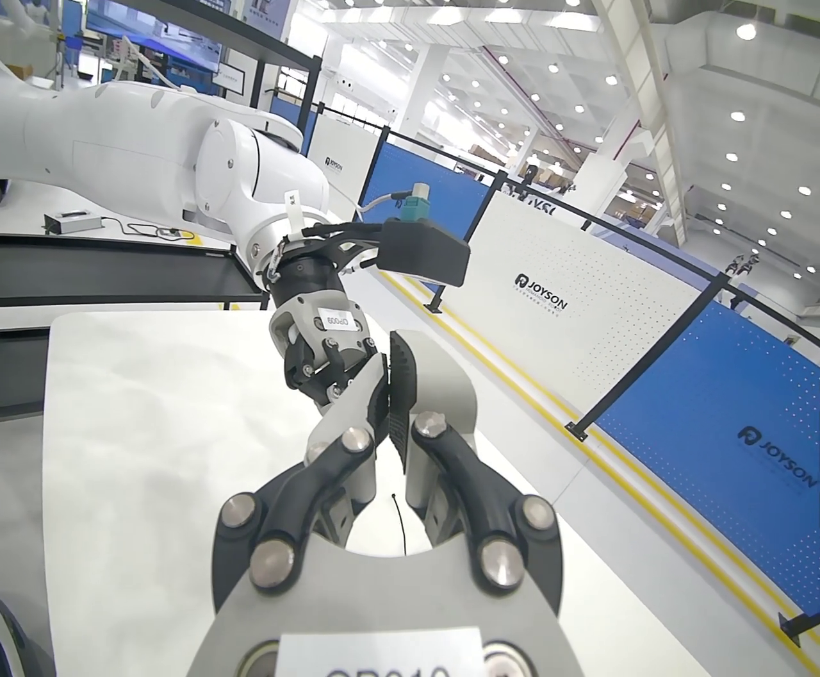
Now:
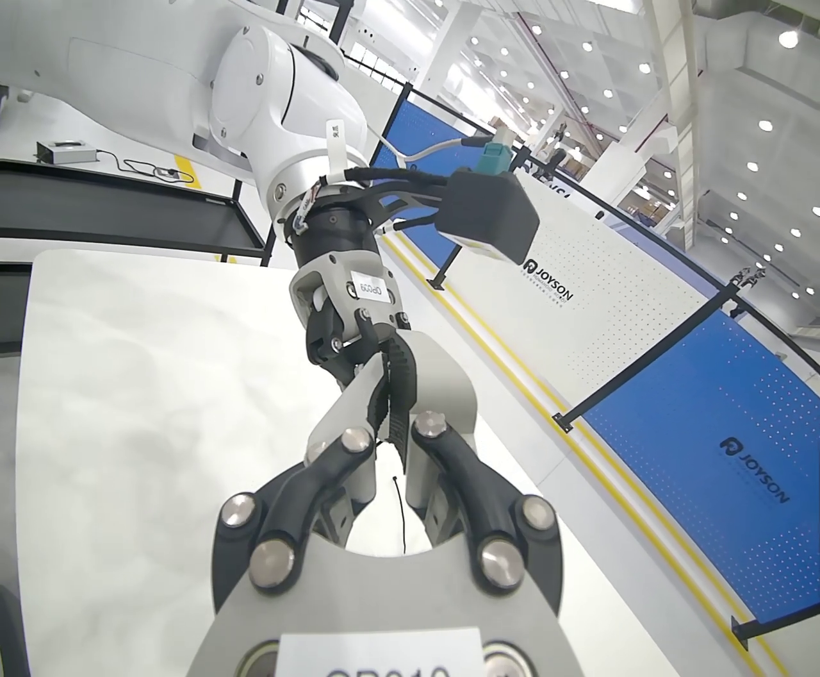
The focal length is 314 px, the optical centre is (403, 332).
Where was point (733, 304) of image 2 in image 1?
[728, 293]
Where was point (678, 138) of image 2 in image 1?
[654, 140]
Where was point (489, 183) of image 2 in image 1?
[410, 228]
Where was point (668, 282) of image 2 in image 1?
[658, 280]
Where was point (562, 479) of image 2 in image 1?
[584, 491]
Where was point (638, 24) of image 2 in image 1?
[599, 40]
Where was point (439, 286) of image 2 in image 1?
[436, 309]
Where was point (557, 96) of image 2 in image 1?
[530, 118]
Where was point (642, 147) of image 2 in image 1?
[619, 154]
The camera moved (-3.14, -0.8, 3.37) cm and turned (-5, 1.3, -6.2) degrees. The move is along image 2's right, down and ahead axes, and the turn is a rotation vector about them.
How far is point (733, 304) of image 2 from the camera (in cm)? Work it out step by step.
In image 1: (728, 293)
Lens distortion: too large to triangulate
Estimated depth ≈ 134.6 cm
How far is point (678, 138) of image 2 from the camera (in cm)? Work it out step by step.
In image 1: (654, 140)
Lens distortion: too large to triangulate
Estimated depth ≈ 432.3 cm
